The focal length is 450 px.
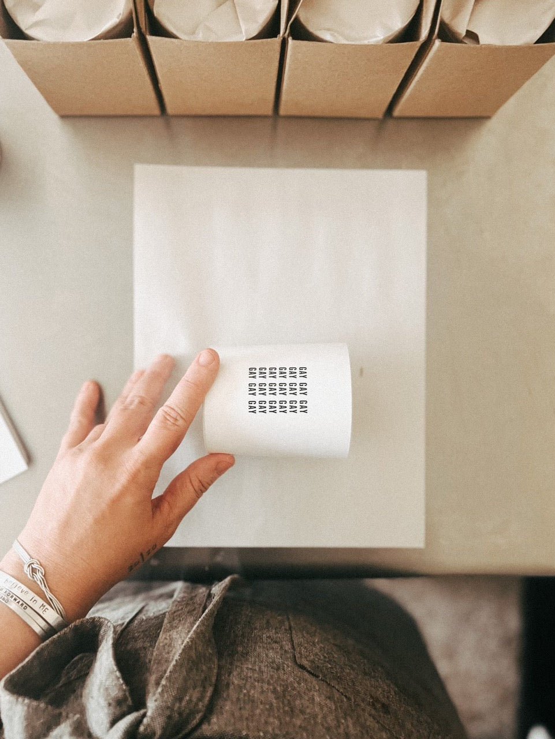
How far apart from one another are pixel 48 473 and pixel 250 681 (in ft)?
0.99

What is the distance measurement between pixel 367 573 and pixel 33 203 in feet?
1.94

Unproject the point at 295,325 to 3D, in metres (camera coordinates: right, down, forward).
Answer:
(0.02, -0.05, 0.53)

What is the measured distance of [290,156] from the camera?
53 centimetres

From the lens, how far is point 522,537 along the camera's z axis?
1.82ft

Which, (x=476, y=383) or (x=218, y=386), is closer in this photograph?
(x=218, y=386)

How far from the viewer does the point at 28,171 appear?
53 centimetres

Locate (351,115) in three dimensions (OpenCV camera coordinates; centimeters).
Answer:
(9, -29, 52)

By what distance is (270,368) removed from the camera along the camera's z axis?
43 cm

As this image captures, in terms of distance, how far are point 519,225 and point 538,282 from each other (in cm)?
7

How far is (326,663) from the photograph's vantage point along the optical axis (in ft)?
1.36

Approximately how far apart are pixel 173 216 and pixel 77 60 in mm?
166

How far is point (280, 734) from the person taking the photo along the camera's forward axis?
0.35m

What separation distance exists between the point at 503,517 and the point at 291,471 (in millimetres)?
267

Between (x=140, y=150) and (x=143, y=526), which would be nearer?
(x=143, y=526)

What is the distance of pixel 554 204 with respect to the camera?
0.54 m

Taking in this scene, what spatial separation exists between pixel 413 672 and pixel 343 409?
0.35m

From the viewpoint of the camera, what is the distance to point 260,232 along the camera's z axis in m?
0.53

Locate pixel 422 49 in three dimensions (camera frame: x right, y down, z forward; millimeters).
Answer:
(130, -288, 409)

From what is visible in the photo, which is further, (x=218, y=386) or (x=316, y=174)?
(x=316, y=174)

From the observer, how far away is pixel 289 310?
1.75 ft
